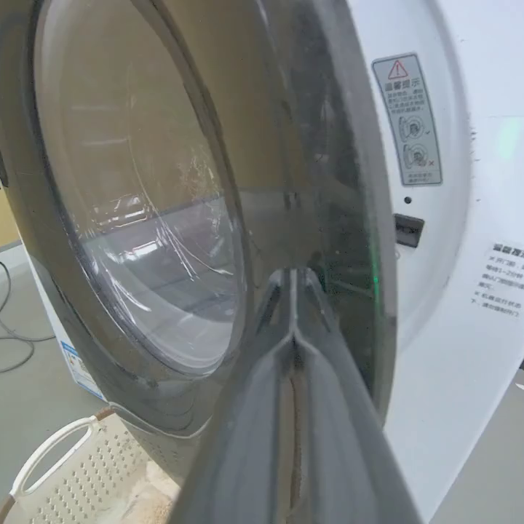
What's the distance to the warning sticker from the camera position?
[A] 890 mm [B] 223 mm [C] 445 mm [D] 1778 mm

B

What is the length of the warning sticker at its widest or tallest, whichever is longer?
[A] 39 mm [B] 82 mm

B

